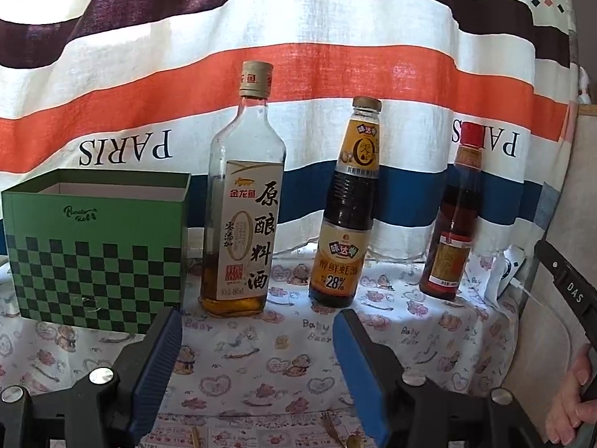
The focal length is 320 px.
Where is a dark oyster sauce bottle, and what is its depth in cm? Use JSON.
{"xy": [347, 216], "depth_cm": 34.2}
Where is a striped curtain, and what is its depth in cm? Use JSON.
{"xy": [203, 37], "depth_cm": 30.6}
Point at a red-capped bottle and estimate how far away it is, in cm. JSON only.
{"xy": [452, 222], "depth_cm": 38.6}
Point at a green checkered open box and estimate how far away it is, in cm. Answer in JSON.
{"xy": [98, 253], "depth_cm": 25.0}
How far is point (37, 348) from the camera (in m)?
0.290
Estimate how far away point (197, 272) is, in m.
0.390
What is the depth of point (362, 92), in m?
0.335
